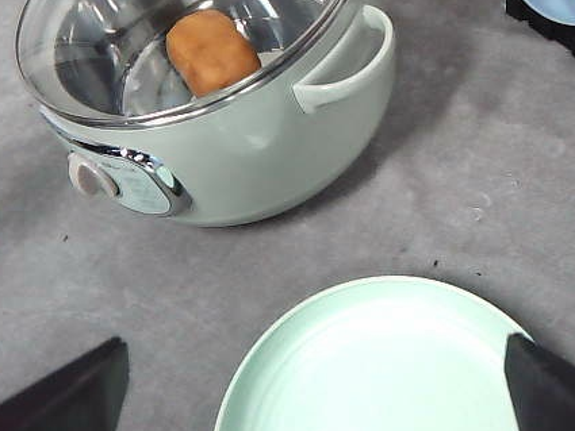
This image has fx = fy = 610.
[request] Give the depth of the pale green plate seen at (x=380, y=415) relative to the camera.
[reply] 35.2 centimetres.
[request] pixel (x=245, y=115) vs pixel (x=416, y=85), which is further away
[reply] Pixel (x=416, y=85).
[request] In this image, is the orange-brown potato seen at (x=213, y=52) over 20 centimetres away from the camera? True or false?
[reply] True.
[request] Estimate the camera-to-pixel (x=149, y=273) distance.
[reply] 46.5 centimetres.
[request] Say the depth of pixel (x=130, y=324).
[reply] 44.7 centimetres.
